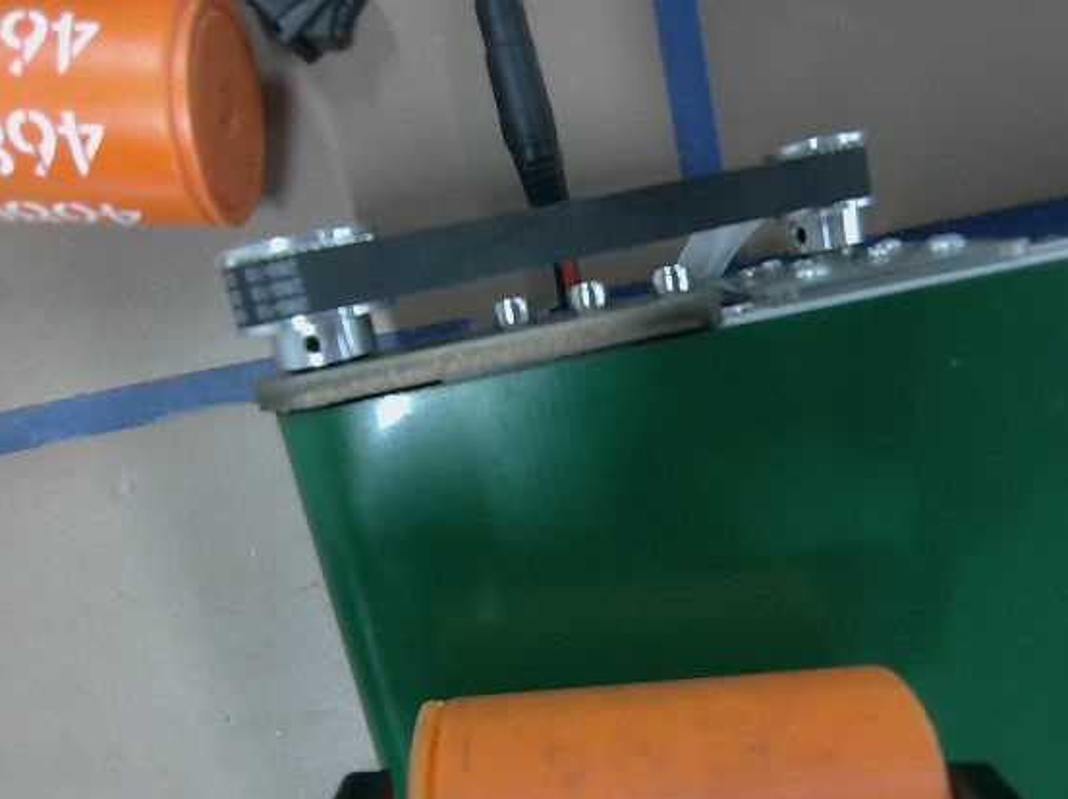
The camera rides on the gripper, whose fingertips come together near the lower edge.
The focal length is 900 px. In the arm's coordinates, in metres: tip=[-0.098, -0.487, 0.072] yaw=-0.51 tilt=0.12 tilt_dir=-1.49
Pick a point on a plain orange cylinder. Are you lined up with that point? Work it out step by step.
Plain orange cylinder: pixel (785, 796)
Going straight down, the gripper lands at: (660, 787)
Error right in the picture ≈ 0.016 m
Error up in the picture ≈ 0.012 m
Picture right, in the arm's axes = (cos(yaw), sin(yaw)) = (cos(-0.51), sin(-0.51)) = (0.873, -0.488)
Picture up, in the arm's axes = (-sin(yaw), cos(yaw)) = (0.488, 0.873)
Move = error right · picture right + error up · picture up = 0.016 · (0.873, -0.488) + 0.012 · (0.488, 0.873) = (0.020, 0.003) m
Target = tip + move = (-0.098, -0.487) + (0.020, 0.003) = (-0.078, -0.484) m
Length of the move = √(0.020² + 0.003²) = 0.02022 m
Lined up (within 0.02 m)? 0.02022 ≥ 0.02, so no
